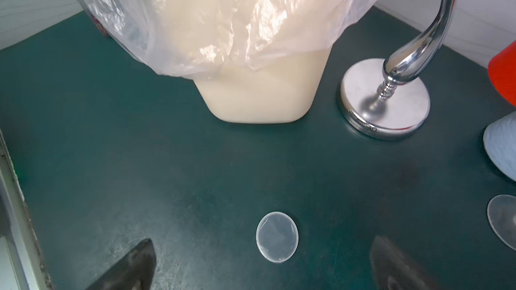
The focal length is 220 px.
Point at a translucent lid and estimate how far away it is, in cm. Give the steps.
Position in the image: (277, 231)
Endpoints: (261, 252), (293, 221)
Apparent size = sqrt((293 - 261)**2 + (252 - 221)**2) = 45 px
Physical size ~ 5.7 cm
Distance from the camera = focal length * physical size / apparent size = 220 * 5.7 / 45 = 27.9 cm
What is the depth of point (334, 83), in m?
0.42
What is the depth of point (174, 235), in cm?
30.0
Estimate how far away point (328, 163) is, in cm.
34.4
